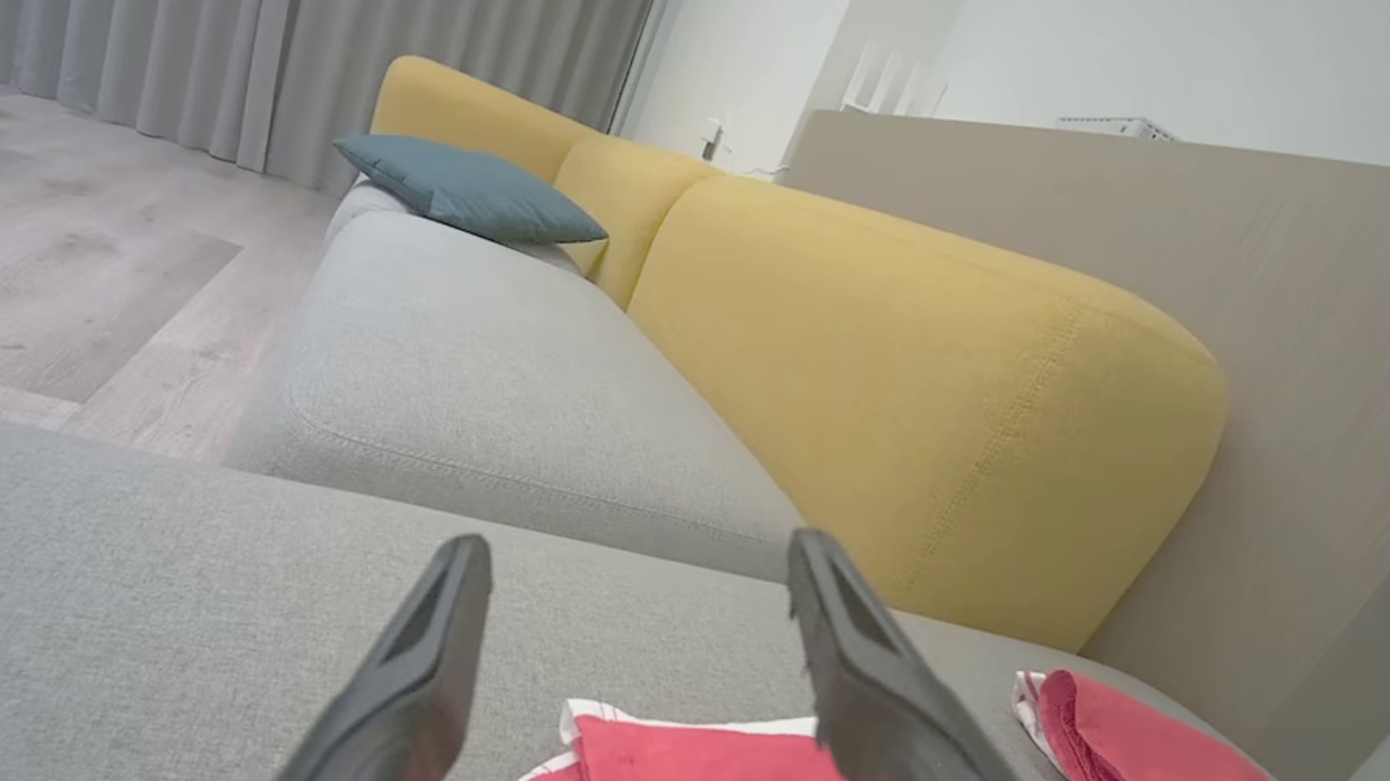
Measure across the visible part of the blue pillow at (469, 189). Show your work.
Physical size ≈ 66.7 cm
Opposite edges: (335, 142), (605, 238)
Apparent size = √((605 − 335)² + (238 − 142)²) = 287 px
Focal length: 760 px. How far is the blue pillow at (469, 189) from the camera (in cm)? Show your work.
Distance = focal length × physical size ÷ apparent size = 760 × 66.7 ÷ 287 = 176.6 cm
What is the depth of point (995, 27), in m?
1.703
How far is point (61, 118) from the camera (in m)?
2.770
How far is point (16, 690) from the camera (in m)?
0.239
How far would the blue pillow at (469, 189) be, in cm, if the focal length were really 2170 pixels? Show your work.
Distance = focal length × physical size ÷ apparent size = 2170 × 66.7 ÷ 287 = 504.3 cm
